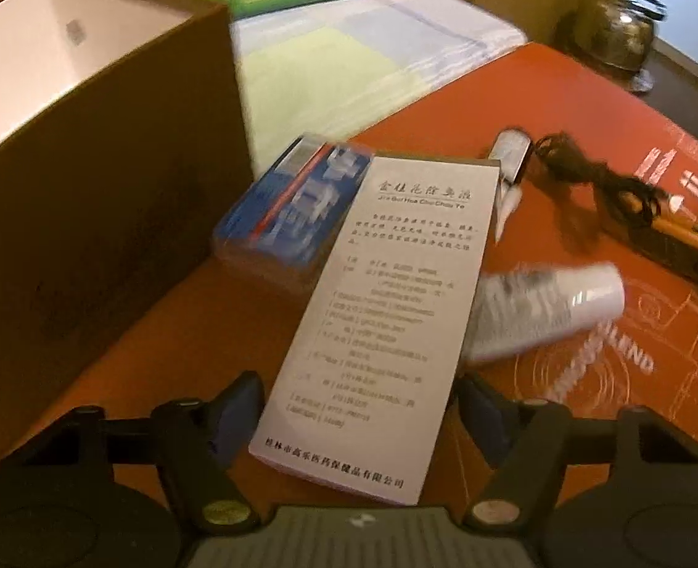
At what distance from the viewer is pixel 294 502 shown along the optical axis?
0.165 m

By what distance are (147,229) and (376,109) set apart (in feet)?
0.578

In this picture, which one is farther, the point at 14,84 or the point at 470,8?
the point at 470,8

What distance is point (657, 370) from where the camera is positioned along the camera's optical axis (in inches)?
7.46

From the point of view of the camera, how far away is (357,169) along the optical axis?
0.218 m

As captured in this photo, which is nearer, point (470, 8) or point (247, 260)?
point (247, 260)

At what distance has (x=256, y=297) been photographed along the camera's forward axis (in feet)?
0.708

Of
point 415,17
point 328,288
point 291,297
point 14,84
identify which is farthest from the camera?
point 415,17

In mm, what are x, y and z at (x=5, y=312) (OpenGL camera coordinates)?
(-126, -12, -134)

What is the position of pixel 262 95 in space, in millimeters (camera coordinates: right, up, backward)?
(-60, 130, -297)

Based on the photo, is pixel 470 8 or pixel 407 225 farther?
pixel 470 8

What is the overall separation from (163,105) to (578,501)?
0.553ft

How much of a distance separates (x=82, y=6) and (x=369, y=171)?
22.2 cm

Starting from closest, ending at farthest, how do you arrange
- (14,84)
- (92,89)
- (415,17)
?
(92,89)
(14,84)
(415,17)

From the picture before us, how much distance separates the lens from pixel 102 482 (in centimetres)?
6.3

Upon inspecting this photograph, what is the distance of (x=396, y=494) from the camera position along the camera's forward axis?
0.429ft

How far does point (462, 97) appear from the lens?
30.2cm

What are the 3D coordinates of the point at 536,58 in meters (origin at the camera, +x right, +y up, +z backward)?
(0.161, 0.194, -0.339)

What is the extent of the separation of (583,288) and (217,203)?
0.565ft

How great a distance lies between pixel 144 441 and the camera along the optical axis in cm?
8.8

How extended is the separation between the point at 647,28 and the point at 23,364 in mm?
1273

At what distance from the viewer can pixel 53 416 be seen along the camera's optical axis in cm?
17.9

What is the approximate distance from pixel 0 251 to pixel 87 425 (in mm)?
83
